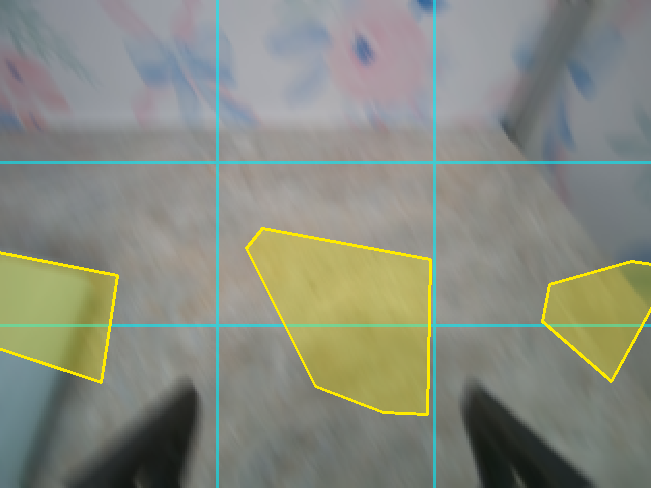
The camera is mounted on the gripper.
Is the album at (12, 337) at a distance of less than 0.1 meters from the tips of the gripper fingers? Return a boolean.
false

